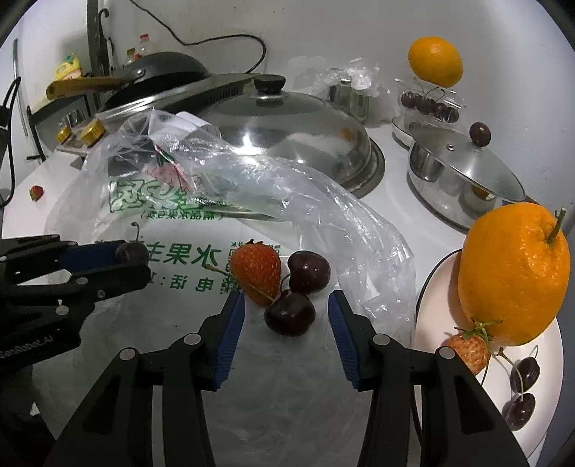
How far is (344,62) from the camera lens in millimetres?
392

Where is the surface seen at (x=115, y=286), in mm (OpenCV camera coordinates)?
(-96, 29, 98)

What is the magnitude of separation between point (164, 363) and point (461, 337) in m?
0.149

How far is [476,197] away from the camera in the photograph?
0.166m

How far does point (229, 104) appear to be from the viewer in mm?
266

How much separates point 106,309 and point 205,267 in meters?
0.093

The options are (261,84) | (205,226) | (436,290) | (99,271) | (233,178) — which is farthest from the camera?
(261,84)

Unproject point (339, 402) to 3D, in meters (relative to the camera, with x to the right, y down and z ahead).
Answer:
(0.029, 0.094, 0.099)

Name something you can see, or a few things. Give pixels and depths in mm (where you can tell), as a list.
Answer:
- black pan (160,68): 340 mm
- small lidded pot (460,171): 159 mm
- white plate (434,312): 125 mm
- domed steel lid (289,131): 226 mm
- stray strawberry (36,193)
- dark cherry (289,314): 117 mm

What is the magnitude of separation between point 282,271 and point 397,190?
0.595 ft

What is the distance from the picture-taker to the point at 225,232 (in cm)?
19.2

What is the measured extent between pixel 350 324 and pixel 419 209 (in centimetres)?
19.2

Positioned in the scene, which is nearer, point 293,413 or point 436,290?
point 293,413

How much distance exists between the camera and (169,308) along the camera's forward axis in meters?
0.140

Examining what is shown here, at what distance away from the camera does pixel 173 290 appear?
0.150 meters

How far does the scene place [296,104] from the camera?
9.93 inches

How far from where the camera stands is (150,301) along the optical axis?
142 mm

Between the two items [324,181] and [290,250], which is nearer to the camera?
[324,181]
